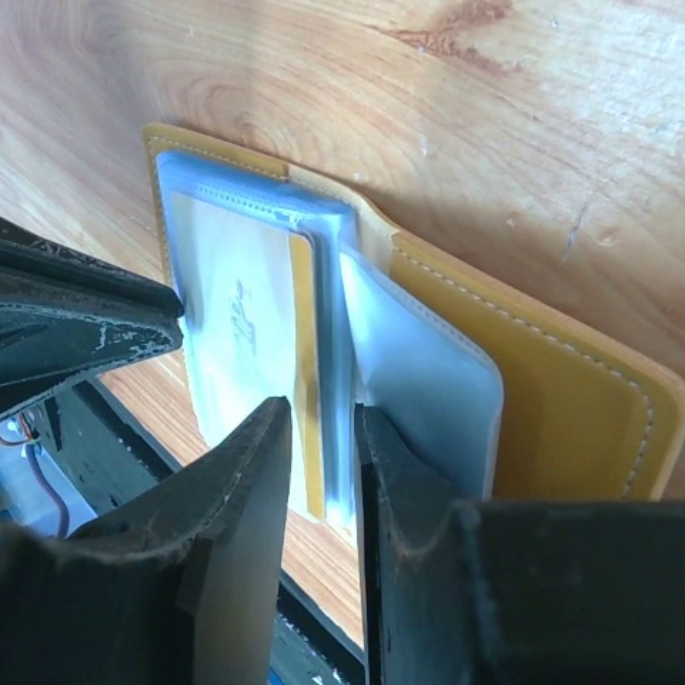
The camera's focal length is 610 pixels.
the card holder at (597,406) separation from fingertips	6.7 cm.
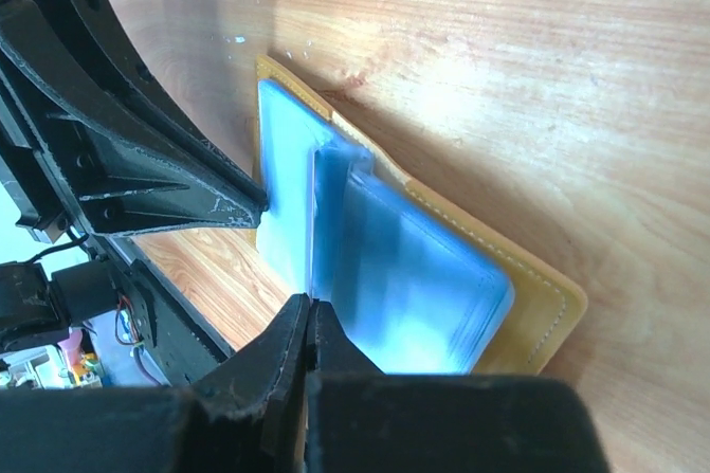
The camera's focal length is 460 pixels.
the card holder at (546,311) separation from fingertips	7.0 cm.
